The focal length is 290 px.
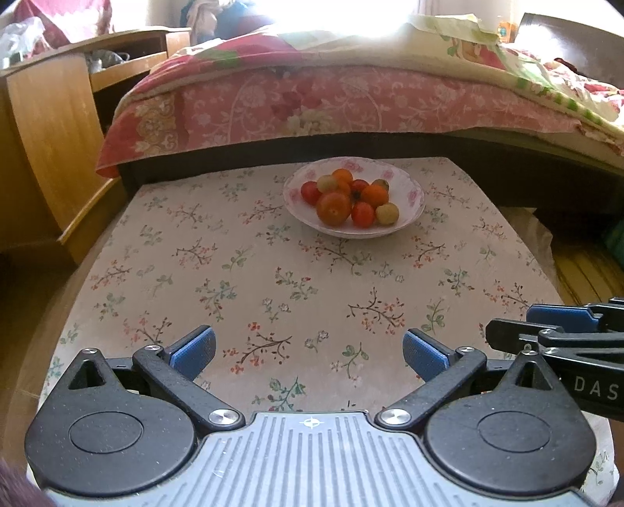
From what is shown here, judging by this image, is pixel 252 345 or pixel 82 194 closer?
pixel 252 345

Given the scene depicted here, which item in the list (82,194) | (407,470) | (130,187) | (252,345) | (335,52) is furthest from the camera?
(82,194)

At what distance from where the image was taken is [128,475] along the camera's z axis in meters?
0.036

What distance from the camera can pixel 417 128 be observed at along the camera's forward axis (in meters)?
0.373

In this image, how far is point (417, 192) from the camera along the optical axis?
1.001 ft

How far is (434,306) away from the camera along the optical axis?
0.764 ft

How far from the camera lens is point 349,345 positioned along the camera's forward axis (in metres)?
0.212

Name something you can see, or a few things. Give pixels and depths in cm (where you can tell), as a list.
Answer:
- white bowl [410, 183]: 32.2 cm
- bed [312, 105]: 35.6 cm
- table [234, 273]: 26.6 cm
- wooden cupboard [59, 129]
- fruits [353, 199]

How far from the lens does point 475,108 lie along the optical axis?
355mm

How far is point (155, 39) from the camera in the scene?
0.802 metres

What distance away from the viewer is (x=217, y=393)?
0.184 meters

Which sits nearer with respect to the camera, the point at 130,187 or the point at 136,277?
the point at 136,277

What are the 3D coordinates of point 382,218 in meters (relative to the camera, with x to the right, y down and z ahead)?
(0.071, -0.044, 0.286)

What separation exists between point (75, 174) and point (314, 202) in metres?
0.655

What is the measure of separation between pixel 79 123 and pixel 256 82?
0.567 metres

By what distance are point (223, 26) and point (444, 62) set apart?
2.198 meters

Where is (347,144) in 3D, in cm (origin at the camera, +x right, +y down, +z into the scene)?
(5.1, -16.7, 39.1)

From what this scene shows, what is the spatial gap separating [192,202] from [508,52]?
2.737 ft
